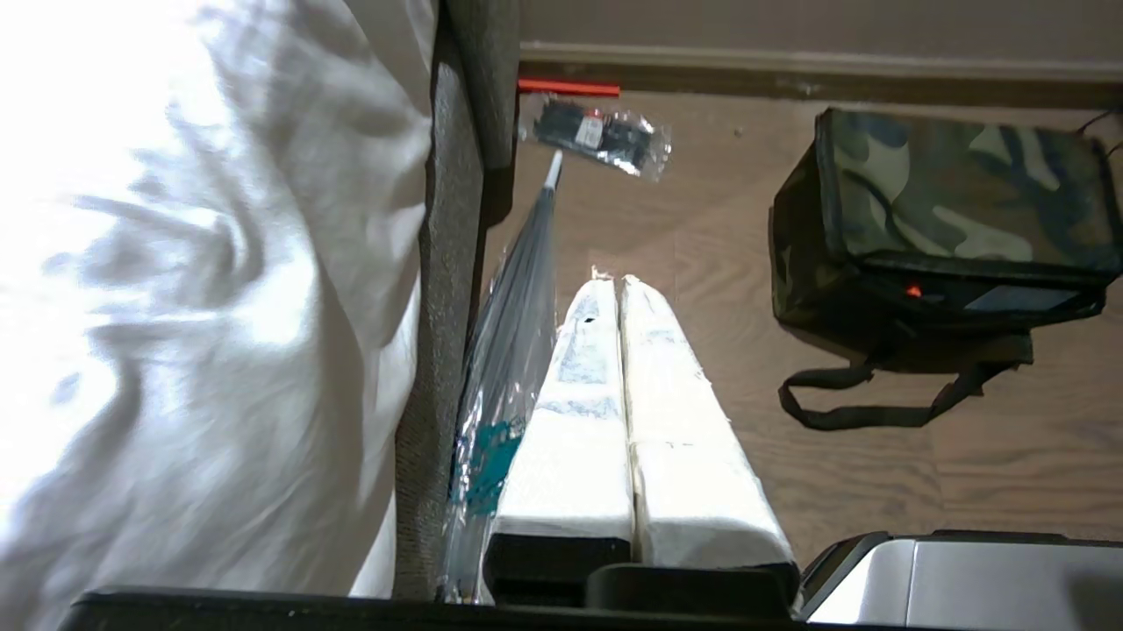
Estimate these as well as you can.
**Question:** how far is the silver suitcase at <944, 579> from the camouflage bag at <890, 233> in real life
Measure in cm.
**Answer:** 34.9 centimeters

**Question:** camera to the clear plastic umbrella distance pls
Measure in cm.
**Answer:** 69.8 centimeters

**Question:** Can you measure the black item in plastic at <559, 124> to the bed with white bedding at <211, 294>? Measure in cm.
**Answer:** 74.5 centimeters

